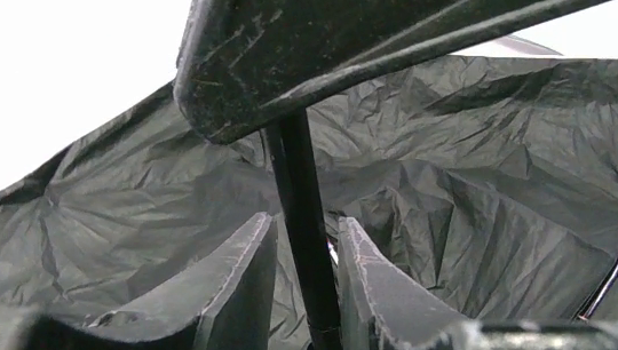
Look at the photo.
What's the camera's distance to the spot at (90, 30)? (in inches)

20.7 in.

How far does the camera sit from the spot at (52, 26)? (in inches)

19.4 in.

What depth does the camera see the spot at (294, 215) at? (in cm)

11.4 cm.

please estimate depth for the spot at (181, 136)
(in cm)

48.2 cm.

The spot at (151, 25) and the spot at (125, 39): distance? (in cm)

3.7 cm.

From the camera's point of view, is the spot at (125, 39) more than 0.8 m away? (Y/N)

N.

